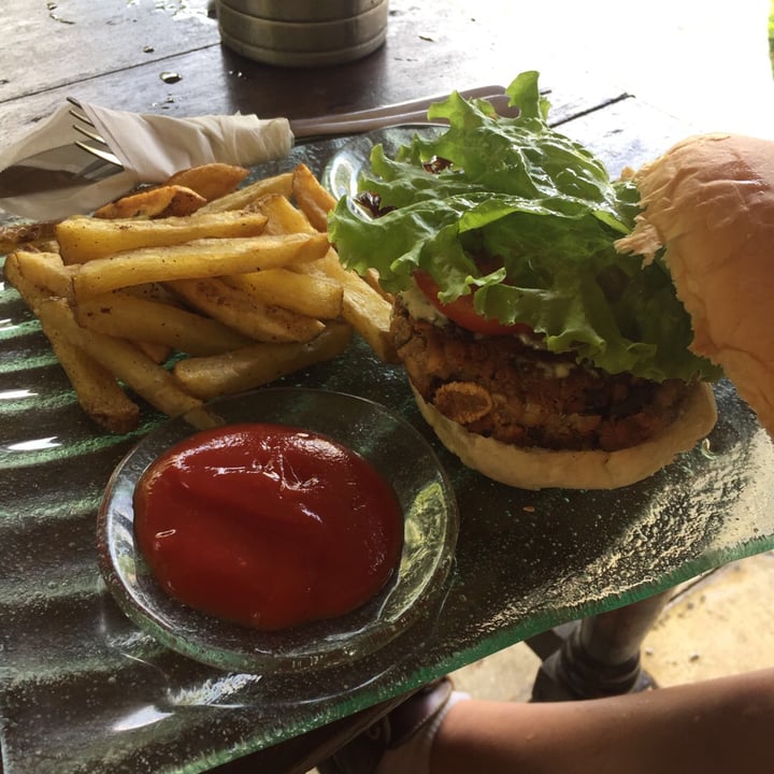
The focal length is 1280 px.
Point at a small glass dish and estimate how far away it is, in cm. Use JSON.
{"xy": [317, 635], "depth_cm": 33.1}
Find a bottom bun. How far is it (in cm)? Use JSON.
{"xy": [575, 462], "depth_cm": 37.5}
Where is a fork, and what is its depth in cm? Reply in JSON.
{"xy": [321, 122], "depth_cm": 53.2}
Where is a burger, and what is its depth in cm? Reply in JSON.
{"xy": [558, 291], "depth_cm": 35.5}
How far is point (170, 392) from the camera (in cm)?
38.9
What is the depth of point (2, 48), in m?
0.608
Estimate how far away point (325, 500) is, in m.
0.345
